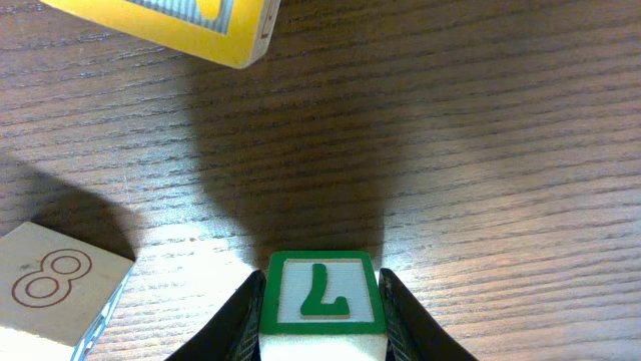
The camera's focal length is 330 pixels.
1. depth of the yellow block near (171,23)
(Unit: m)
Roughly 0.044 metres.
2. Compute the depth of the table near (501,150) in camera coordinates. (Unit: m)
Roughly 0.088 metres.
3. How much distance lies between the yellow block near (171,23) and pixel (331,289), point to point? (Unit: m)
Roughly 0.067 metres.
